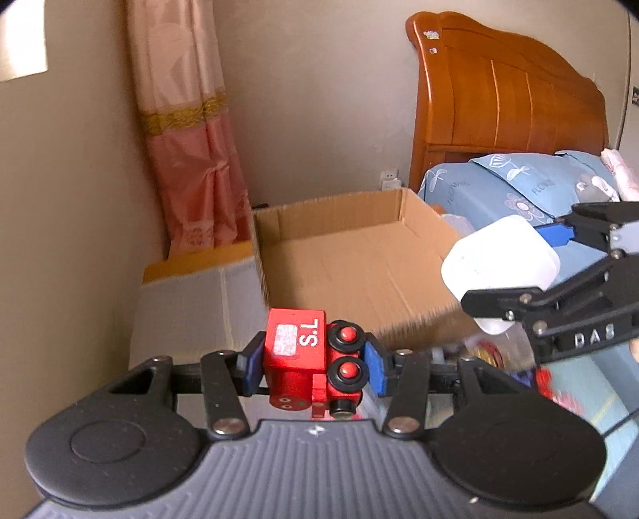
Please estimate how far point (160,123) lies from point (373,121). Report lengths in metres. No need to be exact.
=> 0.80m
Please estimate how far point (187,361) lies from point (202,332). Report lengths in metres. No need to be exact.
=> 0.04m
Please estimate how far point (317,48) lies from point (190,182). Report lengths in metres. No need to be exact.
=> 0.64m
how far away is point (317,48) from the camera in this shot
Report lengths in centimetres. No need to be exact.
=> 82cm
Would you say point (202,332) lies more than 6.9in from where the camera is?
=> yep
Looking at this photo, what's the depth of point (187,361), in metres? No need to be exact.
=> 0.30m
